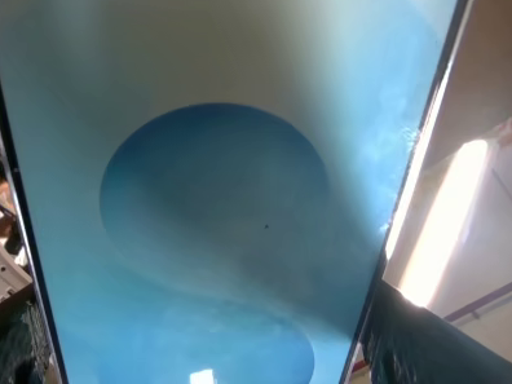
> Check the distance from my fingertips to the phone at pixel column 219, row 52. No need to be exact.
~0.06 m.
